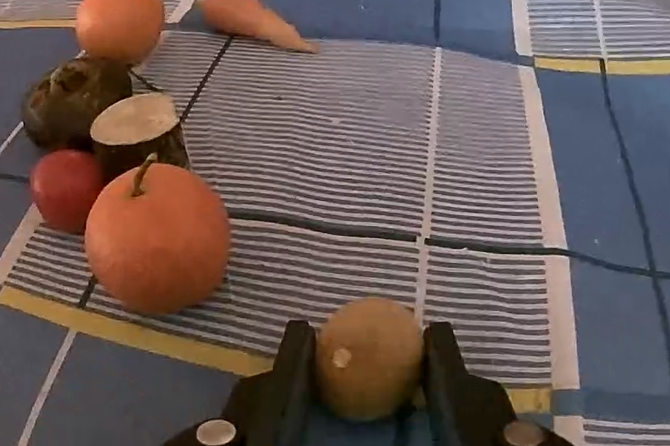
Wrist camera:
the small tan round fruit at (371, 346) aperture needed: 2 cm
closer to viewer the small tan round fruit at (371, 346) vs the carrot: the small tan round fruit
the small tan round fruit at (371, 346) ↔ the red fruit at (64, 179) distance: 10 cm
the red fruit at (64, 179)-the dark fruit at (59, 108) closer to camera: the red fruit
